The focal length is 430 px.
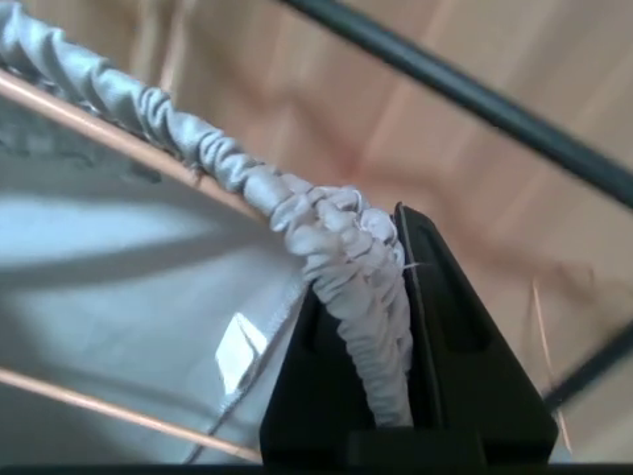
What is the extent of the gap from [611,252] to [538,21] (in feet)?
0.959

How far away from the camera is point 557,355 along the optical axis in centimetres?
61.4

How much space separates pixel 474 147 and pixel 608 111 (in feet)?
0.477

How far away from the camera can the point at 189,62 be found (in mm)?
575

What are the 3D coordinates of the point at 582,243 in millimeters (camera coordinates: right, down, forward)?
(330, 7, 506)

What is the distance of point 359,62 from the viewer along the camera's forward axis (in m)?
0.499

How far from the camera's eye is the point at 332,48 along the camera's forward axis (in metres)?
0.499

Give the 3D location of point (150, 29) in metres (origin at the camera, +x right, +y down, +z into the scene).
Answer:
(-0.208, -0.263, 0.555)

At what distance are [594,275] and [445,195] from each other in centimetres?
21.8

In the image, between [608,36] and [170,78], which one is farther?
[170,78]

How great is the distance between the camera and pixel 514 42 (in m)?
0.440

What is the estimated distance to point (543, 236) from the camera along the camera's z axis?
0.519 metres

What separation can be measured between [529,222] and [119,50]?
582mm

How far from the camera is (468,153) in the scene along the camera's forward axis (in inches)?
20.29

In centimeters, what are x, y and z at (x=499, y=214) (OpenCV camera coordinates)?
(23.4, -3.0, 53.2)

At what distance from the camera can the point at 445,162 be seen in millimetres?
529

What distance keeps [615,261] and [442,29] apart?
356mm

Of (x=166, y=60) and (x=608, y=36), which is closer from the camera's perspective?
(x=608, y=36)

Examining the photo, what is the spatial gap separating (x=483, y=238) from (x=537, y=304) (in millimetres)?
127

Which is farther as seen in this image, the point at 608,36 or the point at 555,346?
the point at 555,346

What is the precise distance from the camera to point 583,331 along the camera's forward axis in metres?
0.587
